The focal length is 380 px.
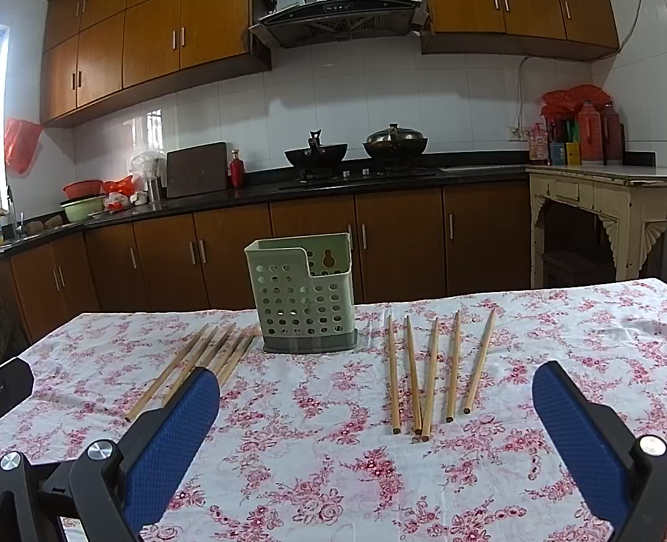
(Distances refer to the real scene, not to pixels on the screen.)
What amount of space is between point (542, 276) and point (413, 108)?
116.4 centimetres

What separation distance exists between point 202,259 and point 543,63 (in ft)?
7.271

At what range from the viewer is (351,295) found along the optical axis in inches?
18.82

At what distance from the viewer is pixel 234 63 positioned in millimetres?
1752

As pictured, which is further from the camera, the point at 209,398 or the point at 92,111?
the point at 92,111

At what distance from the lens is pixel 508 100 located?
6.140 ft

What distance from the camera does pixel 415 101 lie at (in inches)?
76.64

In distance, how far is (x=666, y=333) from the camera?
1.168 ft

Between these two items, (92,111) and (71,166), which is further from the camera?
(71,166)

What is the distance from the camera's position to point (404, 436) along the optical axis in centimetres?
31.1

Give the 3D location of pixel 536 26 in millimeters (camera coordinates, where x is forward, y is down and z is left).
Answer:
(1411, -1250, -996)

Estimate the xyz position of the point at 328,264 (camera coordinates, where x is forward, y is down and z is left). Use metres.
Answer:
(0.514, -0.009, 0.006)

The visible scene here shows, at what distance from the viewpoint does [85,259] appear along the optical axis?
1786 millimetres

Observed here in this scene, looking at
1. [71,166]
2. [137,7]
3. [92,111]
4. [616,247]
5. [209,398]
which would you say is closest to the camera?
[209,398]

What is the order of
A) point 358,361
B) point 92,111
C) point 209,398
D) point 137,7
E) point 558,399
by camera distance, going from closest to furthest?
point 558,399 → point 209,398 → point 358,361 → point 137,7 → point 92,111

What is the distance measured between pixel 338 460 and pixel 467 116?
82.05 inches

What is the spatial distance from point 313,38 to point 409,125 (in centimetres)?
74.8

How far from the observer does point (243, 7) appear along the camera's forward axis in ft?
5.081

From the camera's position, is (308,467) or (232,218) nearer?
(308,467)

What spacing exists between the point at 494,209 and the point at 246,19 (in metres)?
1.533

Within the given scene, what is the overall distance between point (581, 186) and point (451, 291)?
0.814 metres

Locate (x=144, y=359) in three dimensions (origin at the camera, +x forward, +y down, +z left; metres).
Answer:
(0.501, 0.131, 0.283)

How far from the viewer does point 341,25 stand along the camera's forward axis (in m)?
1.653
